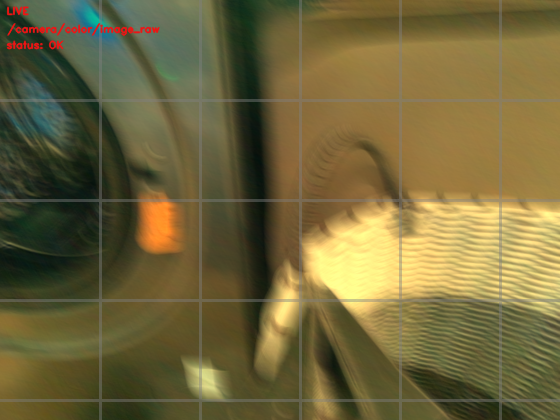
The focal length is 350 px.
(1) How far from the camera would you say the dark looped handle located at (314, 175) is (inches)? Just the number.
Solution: 9.8
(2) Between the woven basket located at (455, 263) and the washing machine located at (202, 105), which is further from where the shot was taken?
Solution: woven basket
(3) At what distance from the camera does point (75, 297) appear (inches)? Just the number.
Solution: 16.9
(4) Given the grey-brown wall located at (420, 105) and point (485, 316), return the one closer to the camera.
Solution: grey-brown wall located at (420, 105)
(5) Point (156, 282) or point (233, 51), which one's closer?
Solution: point (233, 51)
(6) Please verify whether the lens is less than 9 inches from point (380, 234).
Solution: No
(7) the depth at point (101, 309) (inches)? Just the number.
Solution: 16.8
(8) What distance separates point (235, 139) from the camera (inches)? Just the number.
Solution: 12.4
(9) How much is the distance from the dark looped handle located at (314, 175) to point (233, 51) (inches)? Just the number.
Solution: 5.1
